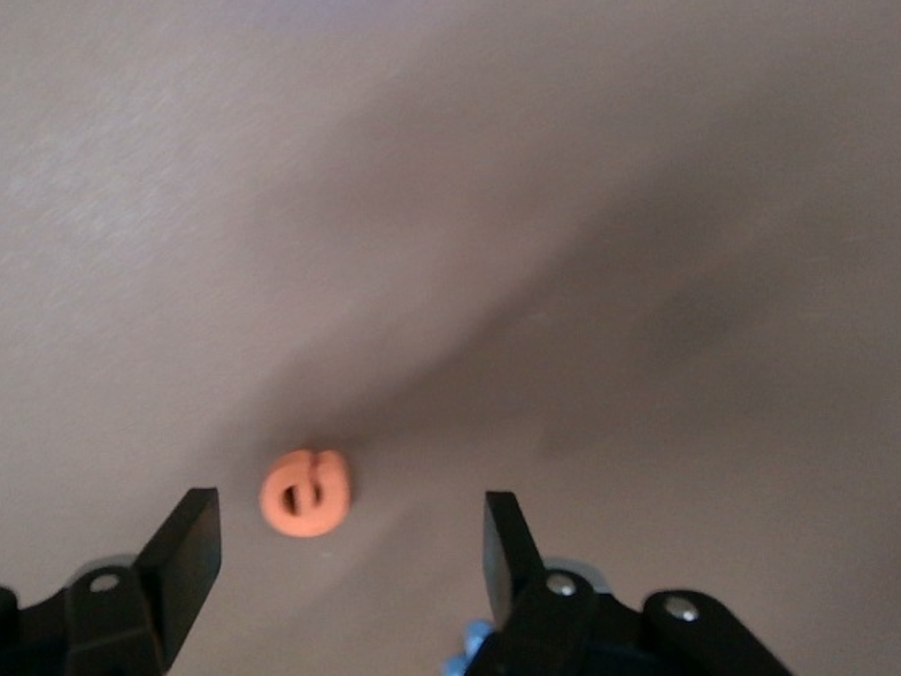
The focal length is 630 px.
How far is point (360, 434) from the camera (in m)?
0.191
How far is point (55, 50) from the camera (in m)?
0.164
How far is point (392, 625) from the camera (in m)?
0.206
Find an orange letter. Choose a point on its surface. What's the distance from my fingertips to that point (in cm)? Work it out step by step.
Where the fingertips would meet: at (356, 518), depth ≈ 16.4 cm
Orange letter: at (305, 492), depth ≈ 18.3 cm
Ahead = object depth − fingertip depth = 18.3 − 16.4 = 1.9 cm
Right of the fingertips ≈ -1.6 cm
Down from the fingertips ≈ 0.0 cm
Total distance = √(ahead² + right² + down²) = √(1.9² + (-1.6)² + 0.0²) = 2.5 cm
